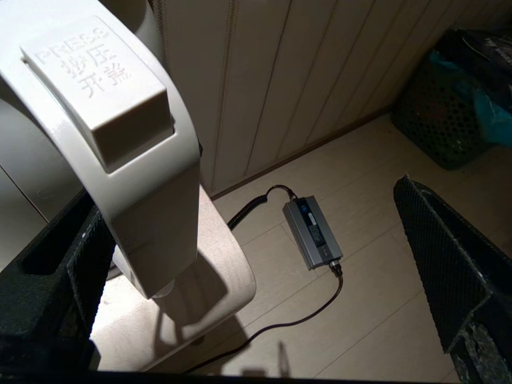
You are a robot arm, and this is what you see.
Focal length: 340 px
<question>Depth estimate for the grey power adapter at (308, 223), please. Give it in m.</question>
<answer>~1.078 m</answer>
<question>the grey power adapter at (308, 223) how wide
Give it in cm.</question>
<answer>~10.9 cm</answer>
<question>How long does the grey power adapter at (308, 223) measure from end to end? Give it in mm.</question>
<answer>~229 mm</answer>
